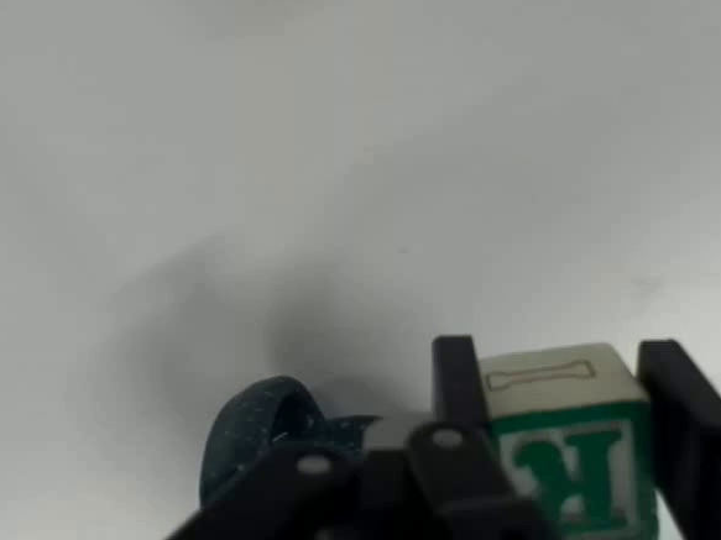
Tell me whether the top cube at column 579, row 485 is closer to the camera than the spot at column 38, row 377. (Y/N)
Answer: Y.
